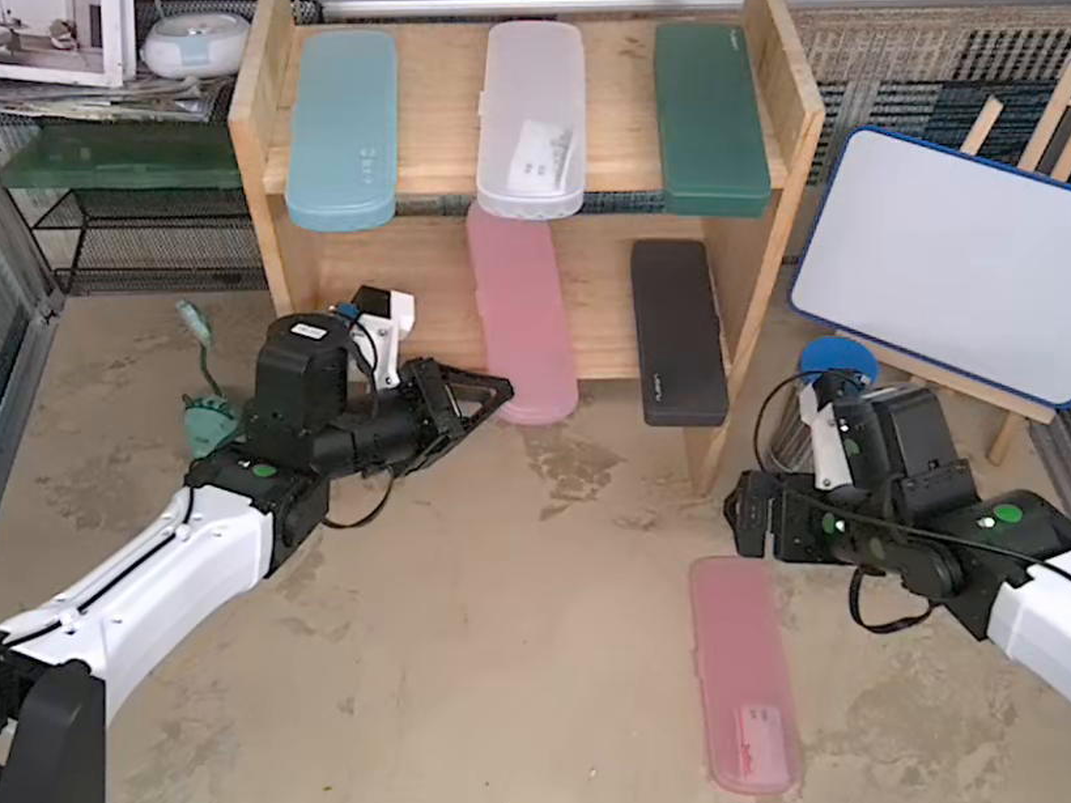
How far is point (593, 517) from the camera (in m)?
1.026
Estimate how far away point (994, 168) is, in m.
0.934
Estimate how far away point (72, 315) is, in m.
1.207
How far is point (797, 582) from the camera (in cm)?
96.7
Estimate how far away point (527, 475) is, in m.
1.055
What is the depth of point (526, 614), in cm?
95.1
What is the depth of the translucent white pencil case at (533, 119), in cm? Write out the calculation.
True size ≈ 7.6 cm
Endpoints: (480, 119), (586, 119)
Size in pixels = 586 - 480 = 106 px
Focal length ≈ 990 px
Distance = focal length · true size / size in pixels = 990 · 7.6 / 106 = 71.0 cm
